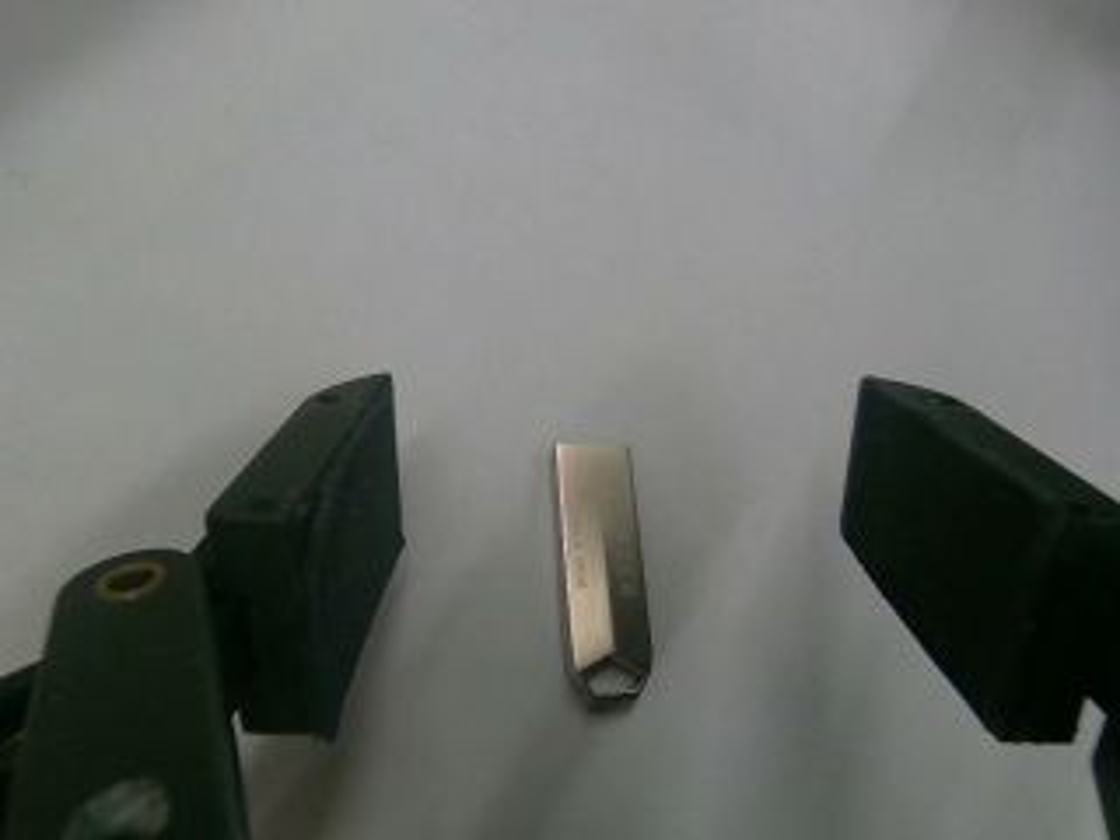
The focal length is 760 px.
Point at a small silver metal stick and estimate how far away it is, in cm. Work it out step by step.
Position in the image: (603, 568)
Edge pixels: (595, 447), (611, 705)
Apparent size = √((611 - 595)² + (705 - 447)²) = 258 px
Real size ≈ 4.0 cm
Depth = focal length · real size / apparent size = 760 · 4.0 / 258 = 11.8 cm
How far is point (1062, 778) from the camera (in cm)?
12.1
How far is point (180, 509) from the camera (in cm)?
11.1
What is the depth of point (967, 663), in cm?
7.8
